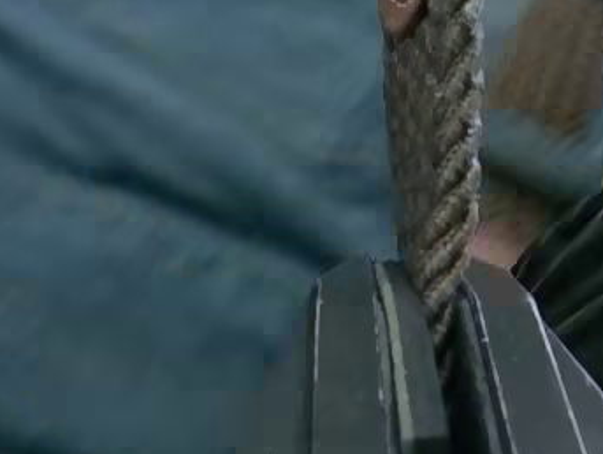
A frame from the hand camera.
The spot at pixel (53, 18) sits 24.9 centimeters from the camera.
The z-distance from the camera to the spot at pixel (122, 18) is 25.7 centimeters.
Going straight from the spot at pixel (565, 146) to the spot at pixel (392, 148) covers 14.3 centimeters.
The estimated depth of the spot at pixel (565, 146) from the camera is 21.2 centimeters.
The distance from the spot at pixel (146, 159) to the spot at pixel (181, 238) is 3.3 centimeters.
